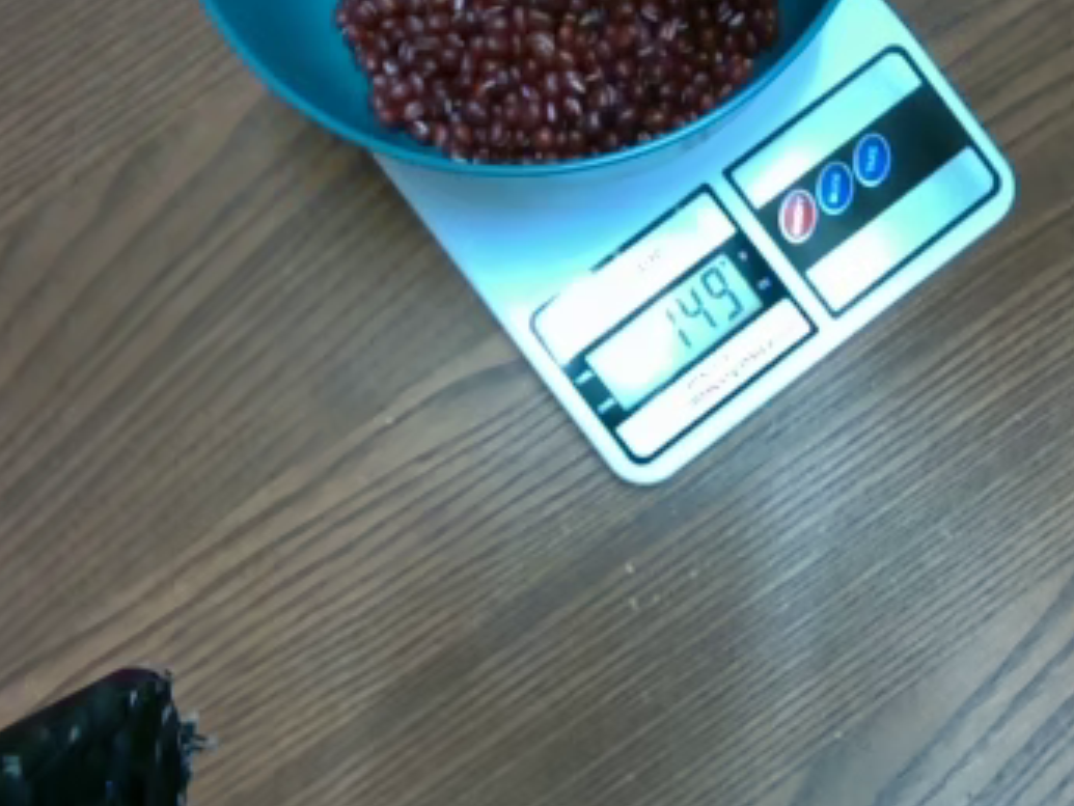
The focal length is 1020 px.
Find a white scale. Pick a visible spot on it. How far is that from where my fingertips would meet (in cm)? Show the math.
Where the fingertips would meet: at (665, 731), depth ≈ 9.5 cm
White scale: at (683, 272), depth ≈ 30.1 cm
Forward = object depth - fingertip depth = 30.1 - 9.5 = 20.6 cm
Right of the fingertips ≈ 0.3 cm
Down from the fingertips ≈ -6.4 cm
Distance = sqrt(forward^2 + right^2 + down^2) = sqrt(20.6^2 + 0.3^2 + (-6.4)^2) = 21.6 cm
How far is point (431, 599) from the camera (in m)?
0.309
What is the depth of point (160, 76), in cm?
33.0
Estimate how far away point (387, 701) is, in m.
0.305
